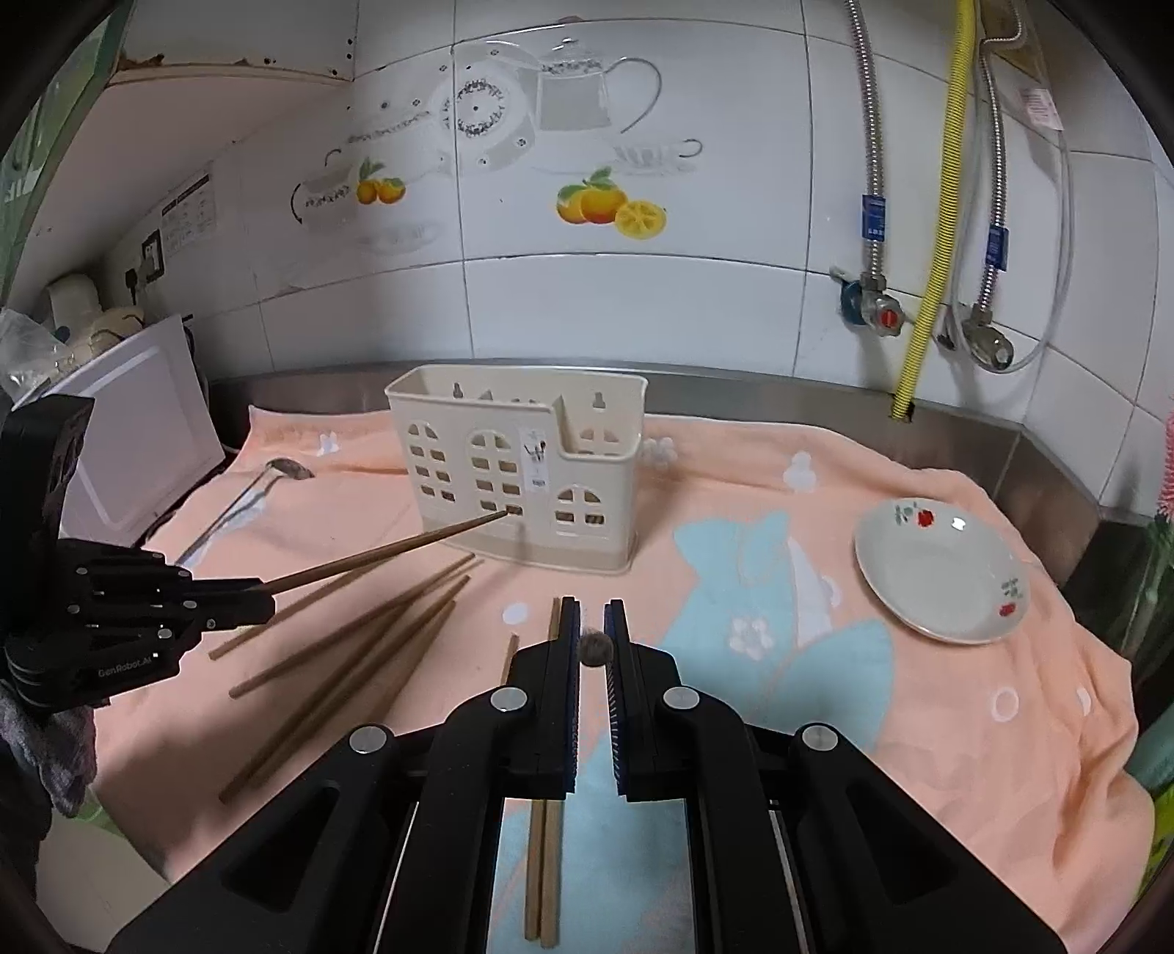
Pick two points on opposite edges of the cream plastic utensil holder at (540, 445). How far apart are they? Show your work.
Actual size ≈ 15.4 cm
Edge pixels: (503, 556), (517, 367)
Size in the image = √((517 - 503)² + (556 - 367)²) = 190 px
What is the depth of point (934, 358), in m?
0.345
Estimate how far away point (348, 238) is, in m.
0.393
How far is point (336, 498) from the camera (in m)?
0.443
